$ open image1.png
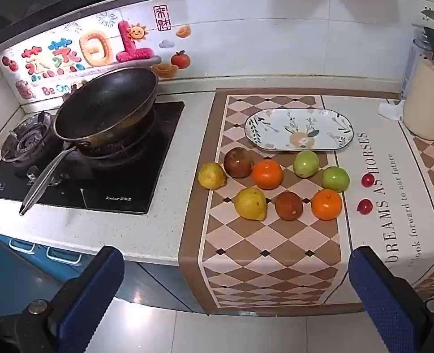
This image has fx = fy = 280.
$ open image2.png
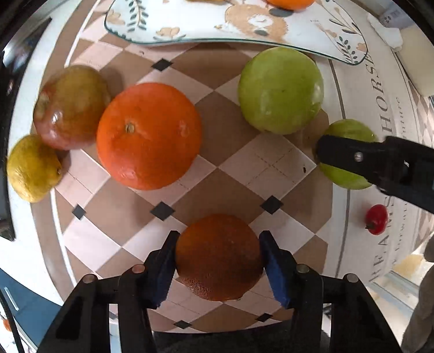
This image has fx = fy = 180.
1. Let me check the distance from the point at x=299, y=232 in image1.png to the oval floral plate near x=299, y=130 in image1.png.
285mm
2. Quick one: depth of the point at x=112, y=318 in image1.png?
1170mm
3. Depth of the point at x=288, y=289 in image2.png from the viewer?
61mm
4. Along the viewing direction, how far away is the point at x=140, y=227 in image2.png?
124mm
